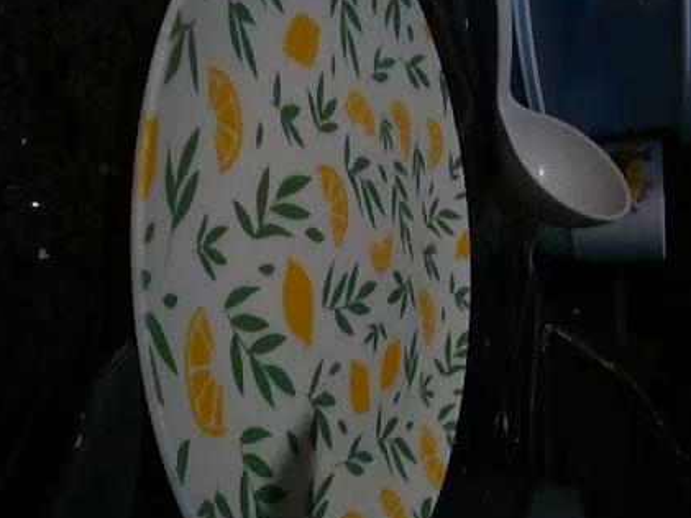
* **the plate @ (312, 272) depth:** 17.2 cm
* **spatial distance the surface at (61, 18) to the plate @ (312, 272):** 9.0 cm
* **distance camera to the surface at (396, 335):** 22.3 cm
